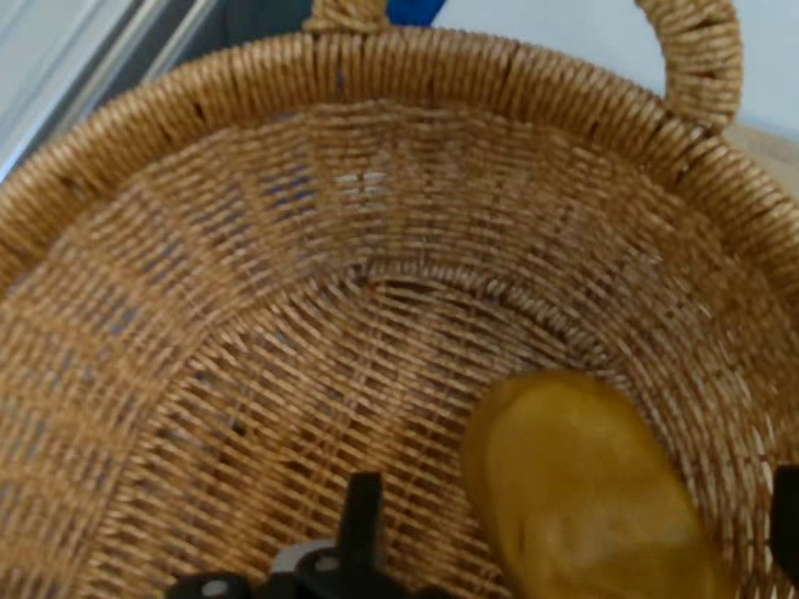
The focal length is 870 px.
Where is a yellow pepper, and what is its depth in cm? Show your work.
Location: (590, 504)
Edge pixels: (500, 563), (678, 475)
Span in pixels = √((678 - 500)² + (563 - 475)²) = 199 px
True span ≈ 5.2 cm
Distance = focal length · true span / span in pixels = 870 · 5.2 / 199 = 22.7 cm
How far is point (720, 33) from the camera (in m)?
0.195
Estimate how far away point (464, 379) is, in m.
0.279
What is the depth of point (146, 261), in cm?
27.4
